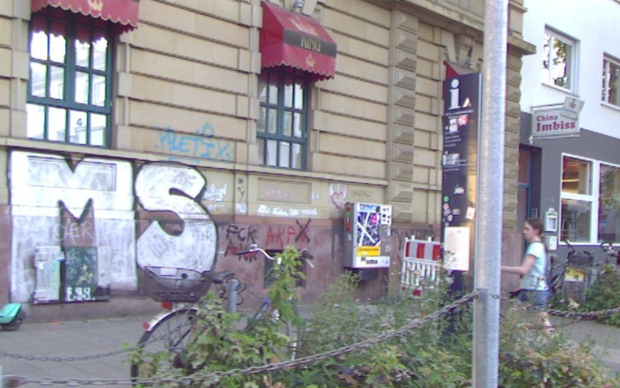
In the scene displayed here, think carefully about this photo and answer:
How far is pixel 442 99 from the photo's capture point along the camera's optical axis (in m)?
7.17

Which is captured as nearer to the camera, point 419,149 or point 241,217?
point 241,217

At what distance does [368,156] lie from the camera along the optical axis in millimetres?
12311

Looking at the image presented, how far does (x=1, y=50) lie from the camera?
7681mm

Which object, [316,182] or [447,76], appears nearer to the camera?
[447,76]

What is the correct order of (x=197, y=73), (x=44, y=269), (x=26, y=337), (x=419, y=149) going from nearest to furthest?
1. (x=26, y=337)
2. (x=44, y=269)
3. (x=197, y=73)
4. (x=419, y=149)

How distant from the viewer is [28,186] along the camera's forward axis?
7823 mm

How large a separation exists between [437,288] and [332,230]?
561 centimetres

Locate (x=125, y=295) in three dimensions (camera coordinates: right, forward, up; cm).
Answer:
(-233, 867, -123)

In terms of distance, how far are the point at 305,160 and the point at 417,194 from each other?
122 inches

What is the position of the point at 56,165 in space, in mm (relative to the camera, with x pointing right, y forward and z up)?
(-2986, 8129, 330)

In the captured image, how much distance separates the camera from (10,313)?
7.20 metres

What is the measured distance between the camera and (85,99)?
8557 millimetres

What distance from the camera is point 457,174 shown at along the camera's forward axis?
581 inches

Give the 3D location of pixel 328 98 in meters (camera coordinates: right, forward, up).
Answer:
(0.28, 11.57, 1.48)

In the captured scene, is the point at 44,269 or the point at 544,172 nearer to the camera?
the point at 44,269

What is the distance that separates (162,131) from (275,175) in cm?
210

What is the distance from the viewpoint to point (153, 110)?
9.12 metres

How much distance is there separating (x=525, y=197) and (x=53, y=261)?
12.2 m

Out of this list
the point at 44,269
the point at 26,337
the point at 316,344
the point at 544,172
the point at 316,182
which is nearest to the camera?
the point at 316,344

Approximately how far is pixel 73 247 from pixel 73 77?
1977mm

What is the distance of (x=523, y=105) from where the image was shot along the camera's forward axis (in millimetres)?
16566

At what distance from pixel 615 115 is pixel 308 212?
42.0 feet
